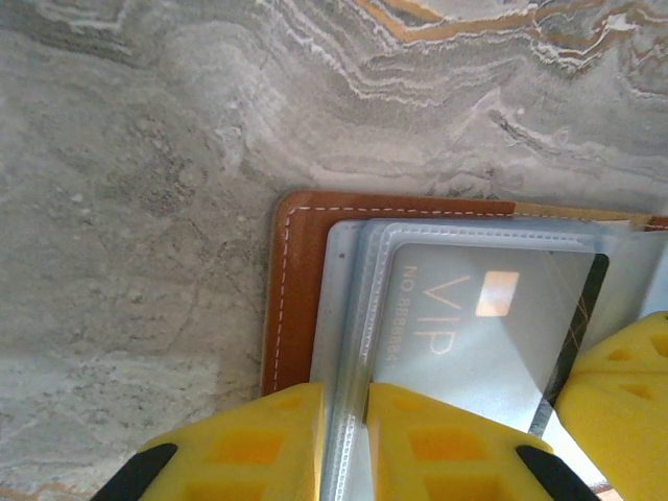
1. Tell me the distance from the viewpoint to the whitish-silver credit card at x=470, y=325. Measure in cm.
It's 9.4 cm away.
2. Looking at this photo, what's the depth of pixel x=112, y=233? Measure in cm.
Approximately 6.9 cm.
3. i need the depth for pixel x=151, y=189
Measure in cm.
Maybe 6.9 cm.
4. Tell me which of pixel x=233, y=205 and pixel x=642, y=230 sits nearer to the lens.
Looks like pixel x=233, y=205.
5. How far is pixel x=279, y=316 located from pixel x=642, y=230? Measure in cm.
Estimated: 9.6 cm.
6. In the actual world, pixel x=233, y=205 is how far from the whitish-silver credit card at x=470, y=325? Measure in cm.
I get 5.9 cm.
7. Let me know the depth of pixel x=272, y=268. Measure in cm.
Its depth is about 8.0 cm.
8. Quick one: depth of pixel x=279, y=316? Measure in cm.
Close to 8.3 cm.
